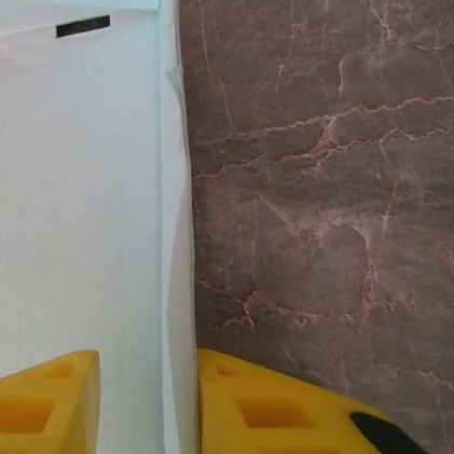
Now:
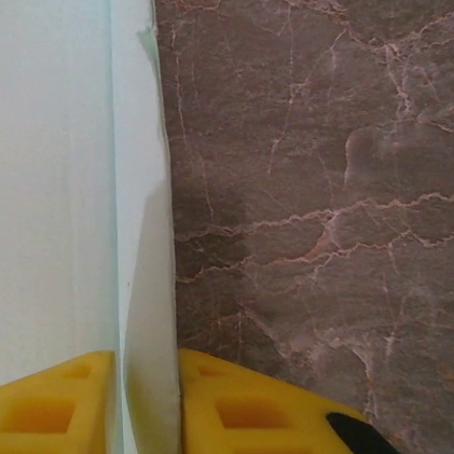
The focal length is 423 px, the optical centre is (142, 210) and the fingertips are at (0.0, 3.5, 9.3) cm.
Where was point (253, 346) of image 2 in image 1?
[268, 226]
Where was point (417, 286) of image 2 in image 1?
[406, 172]
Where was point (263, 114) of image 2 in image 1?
[271, 47]
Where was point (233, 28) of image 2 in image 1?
out of view
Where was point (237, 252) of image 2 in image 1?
[252, 152]
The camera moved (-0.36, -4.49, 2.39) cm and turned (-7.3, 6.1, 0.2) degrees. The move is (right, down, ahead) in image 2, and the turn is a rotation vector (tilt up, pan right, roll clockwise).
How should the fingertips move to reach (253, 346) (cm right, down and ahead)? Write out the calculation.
Same point in image 1: (268, 226)
Lens distortion: small
Corrected for the turn = (268, 226) rotated by (7.3, -6.1, -0.2) degrees = (221, 172)
Parallax in y = 172 - 346 = -174 px
Pixels from centre = 172 - 210 = -38 px
Depth = (focal length · move down - pixels from centre · move ahead) / parallax = (423 · (-4.49) - (-38) · 2.39) / (-174) = (-1899.27 - (-90.82)) / (-174) = -1808.45 / (-174) = 10.4 cm
Right of the camera = (x - centre x) · depth / focal length = (253 - 142) · 10.4 / 423 = 2.7 cm
Down from the camera = (y - centre y) · depth / focal length = (346 - 210) · 10.4 / 423 = 3.3 cm
Offset = (right, down, depth) - fingertips = (2.7, 3.3, 10.4) - (0.0, 3.5, 9.3) = (2.7, -0.2, 1.1) cm
If I closed now, would that point be between the fingertips? maybe
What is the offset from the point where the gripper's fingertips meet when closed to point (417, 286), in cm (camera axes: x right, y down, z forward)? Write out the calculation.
Same point in image 1: (406, 172)
Lens distortion: small
Corrected for the turn = (406, 172) rotated by (7.3, -6.1, -0.2) degrees = (351, 120)
Parallax in y = 120 - 286 = -166 px
Pixels from centre = 120 - 210 = -90 px
Depth = (focal length · move down - pixels from centre · move ahead) / parallax = (423 · (-4.49) - (-90) · 2.39) / (-166) = (-1899.27 - (-215.1)) / (-166) = -1684.17 / (-166) = 10.1 cm
Right of the camera = (x - centre x) · depth / focal length = (417 - 142) · 10.1 / 423 = 6.6 cm
Down from the camera = (y - centre y) · depth / focal length = (286 - 210) · 10.1 / 423 = 1.8 cm
Offset = (right, down, depth) - fingertips = (6.6, 1.8, 10.1) - (0.0, 3.5, 9.3) = (6.6, -1.7, 0.8) cm
If I closed now, would that point be between the fingertips? no
